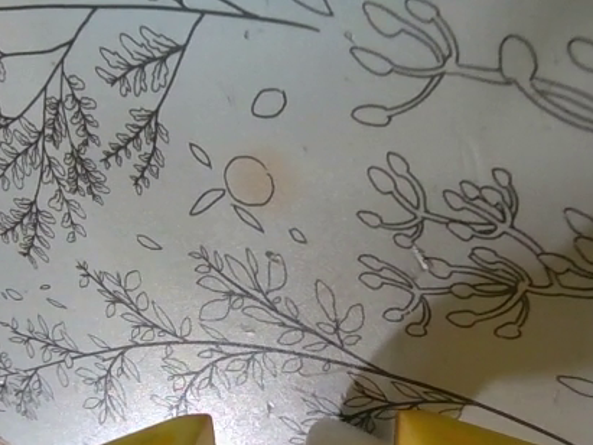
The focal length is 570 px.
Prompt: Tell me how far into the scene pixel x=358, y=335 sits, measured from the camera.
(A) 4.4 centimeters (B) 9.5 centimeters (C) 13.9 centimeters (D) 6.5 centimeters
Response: (B)

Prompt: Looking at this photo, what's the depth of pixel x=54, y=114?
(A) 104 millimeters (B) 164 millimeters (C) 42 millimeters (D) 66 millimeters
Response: (A)

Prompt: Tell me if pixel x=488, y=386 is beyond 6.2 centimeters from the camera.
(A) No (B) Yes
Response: (B)

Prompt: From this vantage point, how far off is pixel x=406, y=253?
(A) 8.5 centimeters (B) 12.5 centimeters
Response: (A)

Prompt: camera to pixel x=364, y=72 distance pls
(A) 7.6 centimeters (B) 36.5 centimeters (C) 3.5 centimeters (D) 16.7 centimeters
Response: (A)

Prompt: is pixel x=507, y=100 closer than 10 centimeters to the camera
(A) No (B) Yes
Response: (B)

